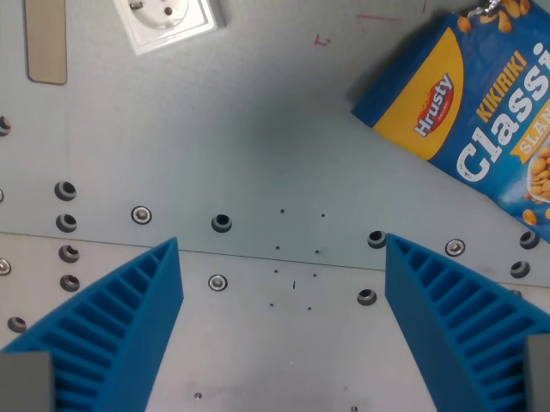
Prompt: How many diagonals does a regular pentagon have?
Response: A regular pentagon has five diagonals.

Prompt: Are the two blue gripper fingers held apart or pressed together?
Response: The two blue gripper fingers are held apart.

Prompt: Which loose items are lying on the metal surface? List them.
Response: snack bag, wall socket, tan strip

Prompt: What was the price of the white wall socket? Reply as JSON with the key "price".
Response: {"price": "can't tell from the photo"}

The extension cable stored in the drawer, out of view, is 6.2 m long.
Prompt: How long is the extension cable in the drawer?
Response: 6.2 m

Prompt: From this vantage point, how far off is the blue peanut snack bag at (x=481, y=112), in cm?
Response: 39.2 cm

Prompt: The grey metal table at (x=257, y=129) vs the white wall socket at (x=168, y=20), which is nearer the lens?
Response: the white wall socket

